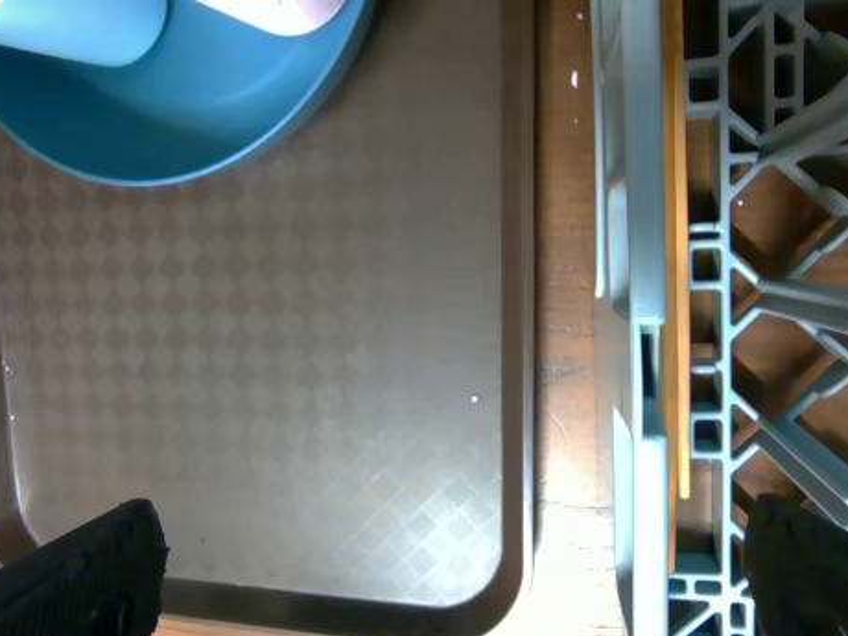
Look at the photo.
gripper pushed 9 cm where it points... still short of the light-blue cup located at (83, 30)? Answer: yes
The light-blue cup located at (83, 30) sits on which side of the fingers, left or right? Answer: Aligning the TCP with the light-blue cup located at (83, 30) requires a shift to the left.
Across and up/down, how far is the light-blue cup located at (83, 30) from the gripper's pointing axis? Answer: The in-plane displacement from the gripper axis to the light-blue cup located at (83, 30) amounts to 14.5 cm to the left and 8.2 cm up.
